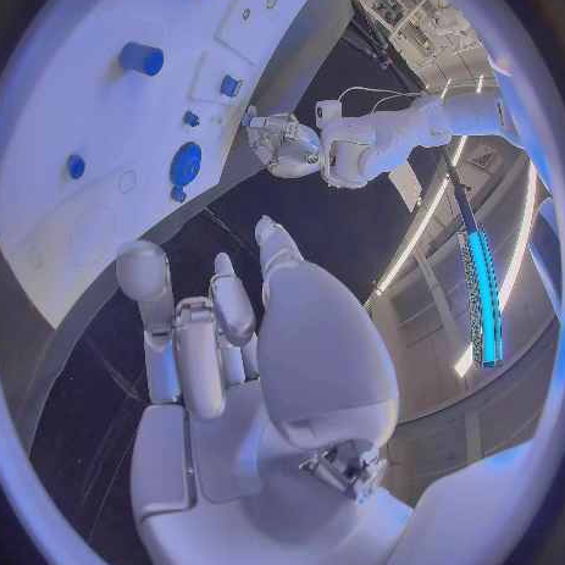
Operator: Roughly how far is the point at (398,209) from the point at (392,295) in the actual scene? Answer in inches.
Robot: ~70.8 in
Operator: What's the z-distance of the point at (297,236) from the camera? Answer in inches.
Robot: ~39.6 in
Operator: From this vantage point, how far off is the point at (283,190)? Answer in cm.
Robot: ~94.2 cm
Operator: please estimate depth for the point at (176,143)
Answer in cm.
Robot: ~15.9 cm
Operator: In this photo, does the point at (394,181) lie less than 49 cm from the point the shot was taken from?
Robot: nope
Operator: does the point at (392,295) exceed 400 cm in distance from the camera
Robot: nope
